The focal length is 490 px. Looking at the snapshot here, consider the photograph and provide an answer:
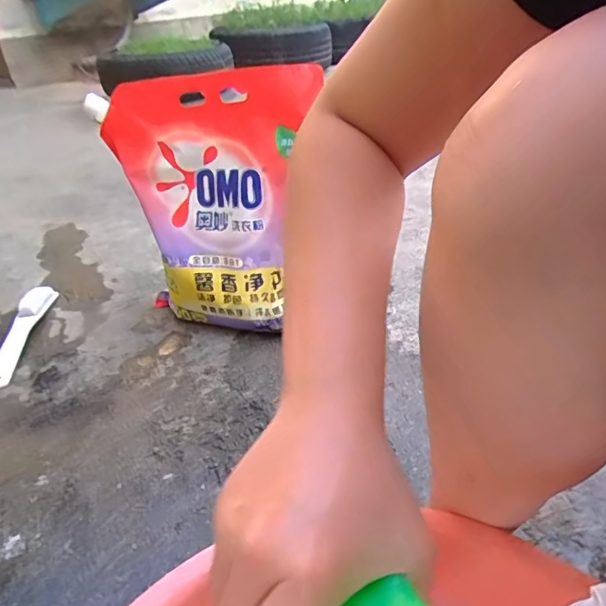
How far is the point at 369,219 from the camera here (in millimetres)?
306

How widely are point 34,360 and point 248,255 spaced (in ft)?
1.208

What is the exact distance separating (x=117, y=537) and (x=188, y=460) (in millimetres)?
112

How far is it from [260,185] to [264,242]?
8.1 cm

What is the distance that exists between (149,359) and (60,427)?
0.152m

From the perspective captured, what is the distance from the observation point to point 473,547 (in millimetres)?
383

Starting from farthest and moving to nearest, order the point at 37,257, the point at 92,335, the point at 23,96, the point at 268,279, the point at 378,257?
the point at 23,96
the point at 37,257
the point at 92,335
the point at 268,279
the point at 378,257

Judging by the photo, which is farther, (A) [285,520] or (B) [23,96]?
(B) [23,96]

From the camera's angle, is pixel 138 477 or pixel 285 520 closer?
pixel 285 520

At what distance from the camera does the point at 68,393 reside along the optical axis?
693 millimetres

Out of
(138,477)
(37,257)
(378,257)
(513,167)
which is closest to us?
(513,167)

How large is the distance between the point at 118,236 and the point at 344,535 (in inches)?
39.25

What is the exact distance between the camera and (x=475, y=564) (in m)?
0.377

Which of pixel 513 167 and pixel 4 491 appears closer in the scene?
pixel 513 167

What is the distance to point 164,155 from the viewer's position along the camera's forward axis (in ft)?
2.235

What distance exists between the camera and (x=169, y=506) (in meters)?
0.560

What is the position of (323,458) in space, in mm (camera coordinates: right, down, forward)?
(9, 70, 222)

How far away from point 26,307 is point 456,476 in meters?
0.734

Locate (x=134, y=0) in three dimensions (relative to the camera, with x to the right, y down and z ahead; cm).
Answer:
(-72.7, -130.9, 212.7)

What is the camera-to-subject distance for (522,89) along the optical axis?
19.7cm

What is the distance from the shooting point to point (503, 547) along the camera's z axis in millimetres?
379

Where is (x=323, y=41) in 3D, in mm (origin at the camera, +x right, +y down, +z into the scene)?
(90, -1174, 2204)

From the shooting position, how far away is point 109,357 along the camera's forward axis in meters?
0.754
